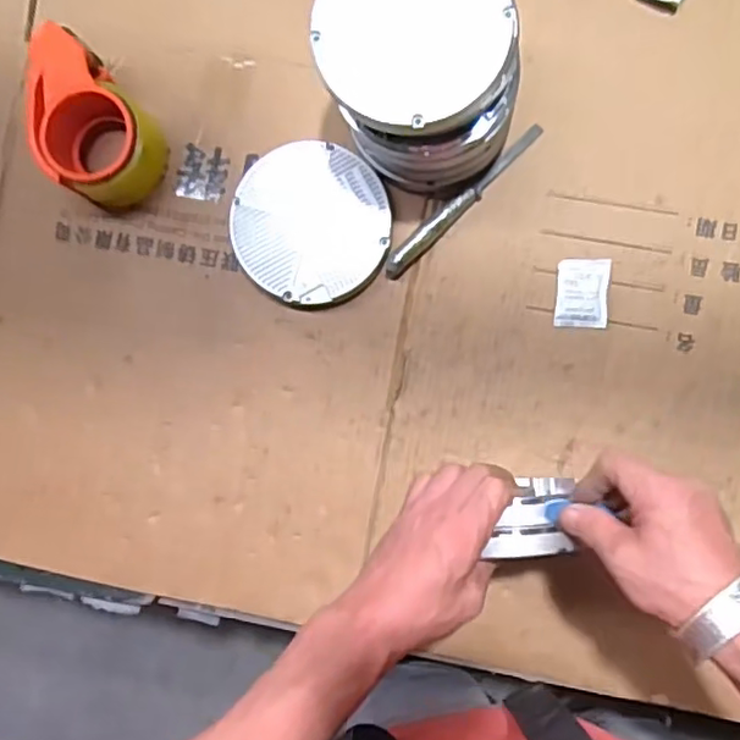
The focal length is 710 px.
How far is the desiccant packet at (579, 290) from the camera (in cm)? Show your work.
Endpoints: (582, 258), (582, 328)
Real span ≈ 5.9 cm
Apparent span = 328 - 258 = 70 px
Depth = focal length × real span / apparent span = 710 × 5.9 / 70 = 59.8 cm
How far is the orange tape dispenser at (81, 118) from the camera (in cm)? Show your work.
Endpoints: (29, 39), (158, 186)
Real span ≈ 17.2 cm
Apparent span = √((158 - 29)² + (186 - 39)²) = 196 px
Depth = focal length × real span / apparent span = 710 × 17.2 / 196 = 62.3 cm
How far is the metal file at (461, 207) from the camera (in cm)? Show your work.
Endpoints: (385, 274), (541, 128)
Real span ≈ 18.4 cm
Apparent span = √((541 - 385)² + (274 - 128)²) = 214 px
Depth = focal length × real span / apparent span = 710 × 18.4 / 214 = 61.0 cm
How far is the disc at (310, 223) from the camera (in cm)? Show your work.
Endpoints: (310, 139), (310, 307)
Real span ≈ 14.8 cm
Apparent span = 307 - 139 = 168 px
Depth = focal length × real span / apparent span = 710 × 14.8 / 168 = 62.5 cm
